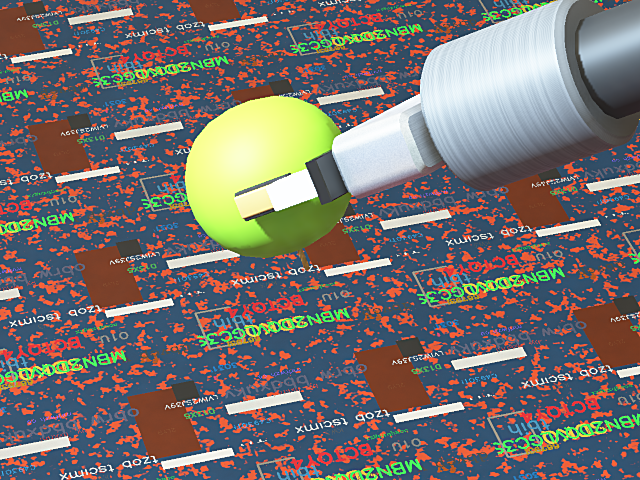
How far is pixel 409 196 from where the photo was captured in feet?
9.597

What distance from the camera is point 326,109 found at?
304.5cm

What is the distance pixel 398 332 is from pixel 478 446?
0.587 feet

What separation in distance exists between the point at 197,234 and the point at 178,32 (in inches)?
14.46

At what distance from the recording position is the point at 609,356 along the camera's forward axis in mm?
2728

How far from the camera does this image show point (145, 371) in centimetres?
270.7

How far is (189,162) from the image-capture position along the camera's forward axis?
1.248 m

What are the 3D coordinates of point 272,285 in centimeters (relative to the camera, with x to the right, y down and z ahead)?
(-4.8, 4.6, 281.0)

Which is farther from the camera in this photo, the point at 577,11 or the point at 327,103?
the point at 327,103

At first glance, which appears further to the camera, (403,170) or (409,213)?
(409,213)

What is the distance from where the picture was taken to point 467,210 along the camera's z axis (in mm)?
2907

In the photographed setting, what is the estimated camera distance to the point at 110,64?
3109mm

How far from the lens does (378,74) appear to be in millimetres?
3097

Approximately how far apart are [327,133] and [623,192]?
1722 mm

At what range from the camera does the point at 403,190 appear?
9.623 feet

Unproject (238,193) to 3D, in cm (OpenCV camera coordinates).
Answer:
(-3.6, -2.0, 121.7)

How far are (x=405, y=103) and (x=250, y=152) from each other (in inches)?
2.81

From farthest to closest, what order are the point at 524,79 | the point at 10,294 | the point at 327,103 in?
the point at 327,103, the point at 10,294, the point at 524,79

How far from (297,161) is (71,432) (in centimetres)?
144.9

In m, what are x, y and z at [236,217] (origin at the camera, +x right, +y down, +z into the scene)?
(-0.037, -0.010, 1.229)

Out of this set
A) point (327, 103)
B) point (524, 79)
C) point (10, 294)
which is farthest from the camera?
point (327, 103)

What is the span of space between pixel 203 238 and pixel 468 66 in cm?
171.3
